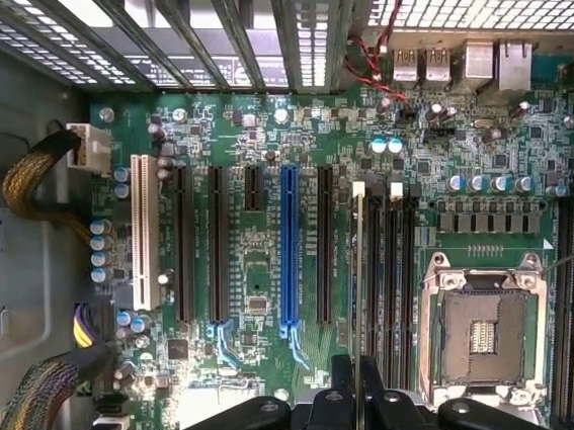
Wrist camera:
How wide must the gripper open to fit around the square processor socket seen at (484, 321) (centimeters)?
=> 4.7 centimeters
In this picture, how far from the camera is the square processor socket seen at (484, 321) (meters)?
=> 0.237 meters
